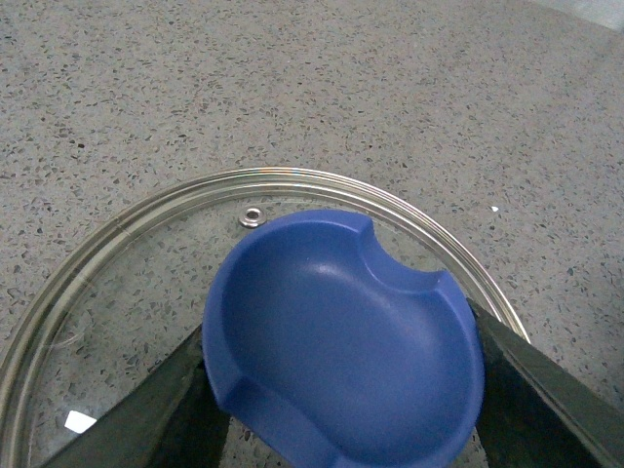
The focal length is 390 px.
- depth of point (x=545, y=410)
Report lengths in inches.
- 2.6 in
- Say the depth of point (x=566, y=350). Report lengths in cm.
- 15.0 cm
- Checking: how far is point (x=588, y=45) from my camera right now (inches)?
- 12.3 in
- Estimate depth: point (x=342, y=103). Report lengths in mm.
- 207 mm
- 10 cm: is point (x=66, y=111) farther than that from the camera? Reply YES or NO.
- YES
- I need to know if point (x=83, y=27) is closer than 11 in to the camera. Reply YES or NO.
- YES
